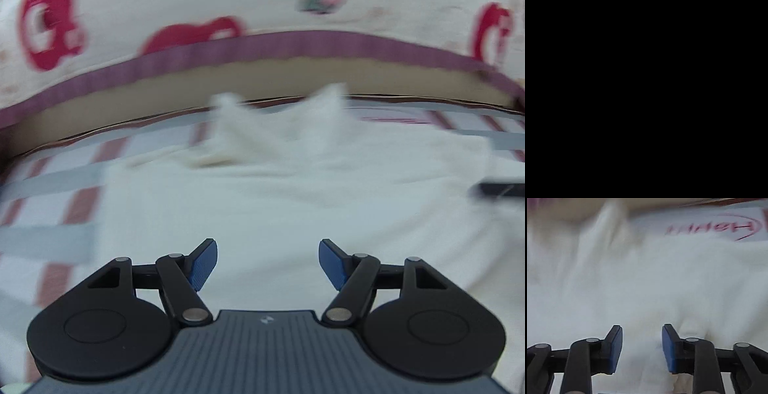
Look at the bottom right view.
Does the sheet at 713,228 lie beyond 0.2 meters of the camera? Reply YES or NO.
YES
